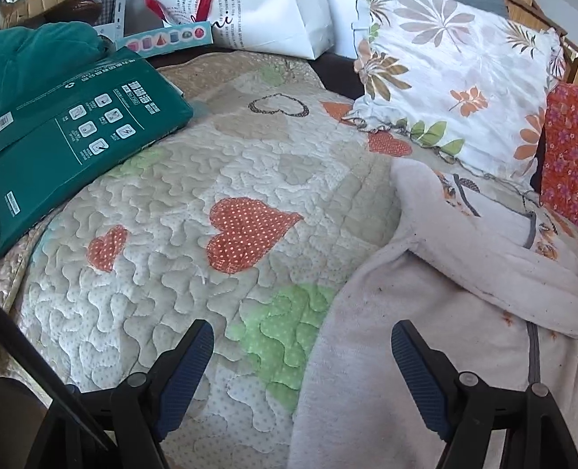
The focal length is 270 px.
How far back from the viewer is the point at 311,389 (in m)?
0.151

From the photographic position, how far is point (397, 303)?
205 mm

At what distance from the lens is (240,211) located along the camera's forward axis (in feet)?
0.849

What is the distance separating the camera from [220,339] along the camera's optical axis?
16.7cm

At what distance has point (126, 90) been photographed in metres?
0.285

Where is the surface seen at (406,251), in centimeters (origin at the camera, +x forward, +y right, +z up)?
(23.9, 11.1, -1.5)

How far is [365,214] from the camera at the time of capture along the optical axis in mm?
293

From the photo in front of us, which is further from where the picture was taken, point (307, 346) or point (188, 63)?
point (188, 63)

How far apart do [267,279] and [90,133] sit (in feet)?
0.897

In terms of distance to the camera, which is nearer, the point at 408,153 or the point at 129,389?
the point at 129,389

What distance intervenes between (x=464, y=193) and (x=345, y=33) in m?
0.550

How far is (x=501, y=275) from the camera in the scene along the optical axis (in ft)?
0.714

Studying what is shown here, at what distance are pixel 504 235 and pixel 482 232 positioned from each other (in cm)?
6.0

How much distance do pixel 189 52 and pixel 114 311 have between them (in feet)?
1.688

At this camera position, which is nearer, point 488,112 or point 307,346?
point 307,346

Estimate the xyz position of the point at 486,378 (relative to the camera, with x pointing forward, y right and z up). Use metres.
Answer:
(0.160, 0.166, -0.120)

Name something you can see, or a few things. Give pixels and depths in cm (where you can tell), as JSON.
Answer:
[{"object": "white paper bag", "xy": [263, 1]}, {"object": "pale pink small garment", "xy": [462, 351], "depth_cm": 17.9}, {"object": "floral pillow", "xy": [453, 81], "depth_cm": 38.6}, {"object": "green package", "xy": [63, 139]}, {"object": "heart-patterned quilt", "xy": [218, 201], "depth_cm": 26.0}]

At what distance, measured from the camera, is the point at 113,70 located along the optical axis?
0.281m
